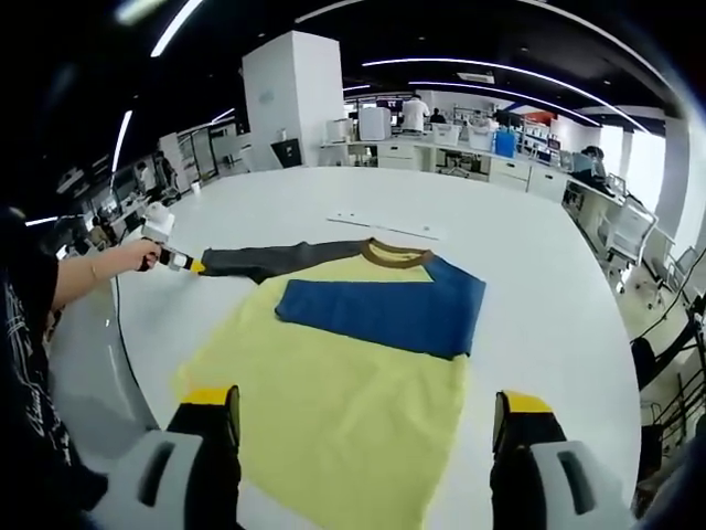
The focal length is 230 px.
If I'm looking through this camera, how far away is point (462, 305)?
=> Roughly 311 millimetres.
If I'm looking through this camera, how far away is the white table at (552, 288)?
=> Roughly 329 millimetres.
If I'm looking through this camera, how far away is the brown collar at (395, 255)?
=> Roughly 426 millimetres.
If I'm looking through this camera, how far away is the thin flat white sheet at (387, 228)?
=> Roughly 523 millimetres.
If I'm looking through this camera, how far away is point (288, 310)?
=> Roughly 332 millimetres.
